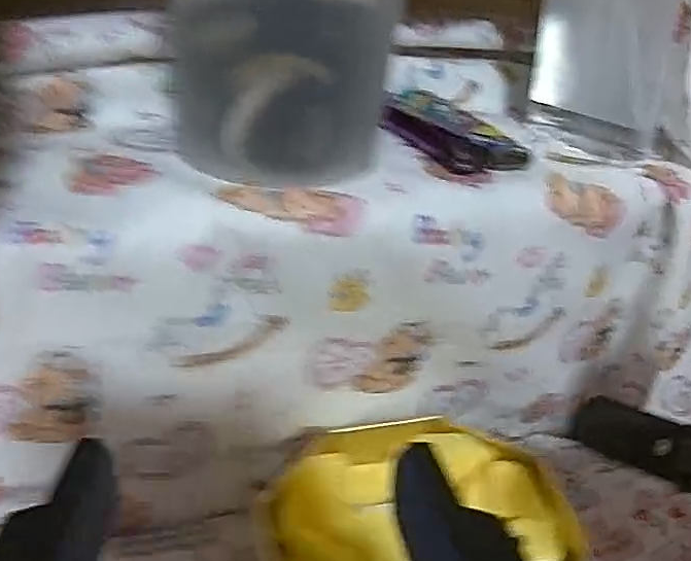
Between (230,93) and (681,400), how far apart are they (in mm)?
367

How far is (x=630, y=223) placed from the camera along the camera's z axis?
0.895ft

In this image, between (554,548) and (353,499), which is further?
(353,499)

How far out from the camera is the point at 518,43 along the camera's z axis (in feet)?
1.129

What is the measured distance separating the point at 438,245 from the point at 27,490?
0.174 meters

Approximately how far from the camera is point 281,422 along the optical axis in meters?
0.243

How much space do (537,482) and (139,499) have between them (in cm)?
16.1

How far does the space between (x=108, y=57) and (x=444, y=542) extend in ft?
0.773

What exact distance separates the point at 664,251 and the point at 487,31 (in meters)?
0.155

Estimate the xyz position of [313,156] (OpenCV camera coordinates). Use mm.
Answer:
(-10, -42, 214)

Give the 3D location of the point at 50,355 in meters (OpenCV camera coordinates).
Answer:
(-0.091, 0.024, 0.180)

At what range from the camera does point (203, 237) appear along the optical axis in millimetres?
189

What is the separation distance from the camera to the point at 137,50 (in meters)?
0.251

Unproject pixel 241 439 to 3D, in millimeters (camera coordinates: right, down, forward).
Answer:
(-39, 61, 237)

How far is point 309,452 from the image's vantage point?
25.0cm

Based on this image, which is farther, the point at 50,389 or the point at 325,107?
the point at 325,107

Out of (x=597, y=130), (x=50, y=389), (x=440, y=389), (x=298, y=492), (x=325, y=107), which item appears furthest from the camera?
(x=597, y=130)

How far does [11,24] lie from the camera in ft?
0.724

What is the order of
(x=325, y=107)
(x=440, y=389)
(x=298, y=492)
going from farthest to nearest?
(x=440, y=389), (x=298, y=492), (x=325, y=107)

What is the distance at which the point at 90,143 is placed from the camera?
227 millimetres

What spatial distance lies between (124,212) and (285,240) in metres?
0.051

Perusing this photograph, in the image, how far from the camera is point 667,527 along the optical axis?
0.926 ft

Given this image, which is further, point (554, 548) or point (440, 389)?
point (440, 389)
